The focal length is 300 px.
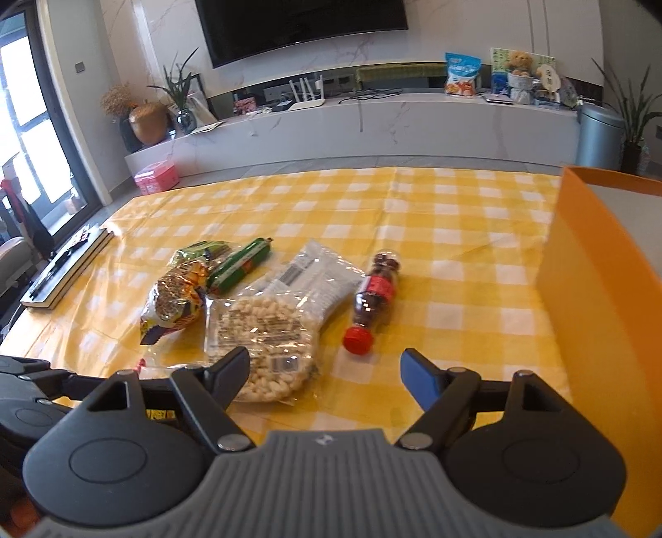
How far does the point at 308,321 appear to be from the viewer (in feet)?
0.703

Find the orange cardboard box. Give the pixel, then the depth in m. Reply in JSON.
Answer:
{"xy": [588, 273], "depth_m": 0.146}

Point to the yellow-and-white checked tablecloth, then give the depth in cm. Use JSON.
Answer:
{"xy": [435, 232], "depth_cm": 31.7}

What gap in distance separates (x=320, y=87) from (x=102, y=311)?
1650mm

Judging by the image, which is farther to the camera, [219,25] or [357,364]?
[219,25]

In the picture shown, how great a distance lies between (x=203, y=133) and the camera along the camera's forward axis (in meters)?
1.699

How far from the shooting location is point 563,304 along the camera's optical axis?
0.599 feet

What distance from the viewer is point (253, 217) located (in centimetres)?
41.3

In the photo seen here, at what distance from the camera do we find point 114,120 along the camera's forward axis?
1799 millimetres

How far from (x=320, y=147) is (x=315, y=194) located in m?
1.296

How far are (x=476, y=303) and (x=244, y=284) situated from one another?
22.2 centimetres

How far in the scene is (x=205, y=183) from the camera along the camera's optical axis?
1741mm

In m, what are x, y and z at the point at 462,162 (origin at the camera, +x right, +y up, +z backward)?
(0.667, 0.578, -1.340)

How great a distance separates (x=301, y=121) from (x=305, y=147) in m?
0.154

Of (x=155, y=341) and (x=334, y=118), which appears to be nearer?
(x=155, y=341)

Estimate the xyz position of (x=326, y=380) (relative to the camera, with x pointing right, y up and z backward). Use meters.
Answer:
(0.000, -0.071, -0.213)

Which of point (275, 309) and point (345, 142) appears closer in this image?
point (275, 309)

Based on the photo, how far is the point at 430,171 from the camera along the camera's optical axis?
0.427 meters

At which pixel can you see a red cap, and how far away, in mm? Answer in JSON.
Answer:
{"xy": [358, 340], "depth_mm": 211}

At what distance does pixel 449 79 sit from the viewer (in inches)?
50.33
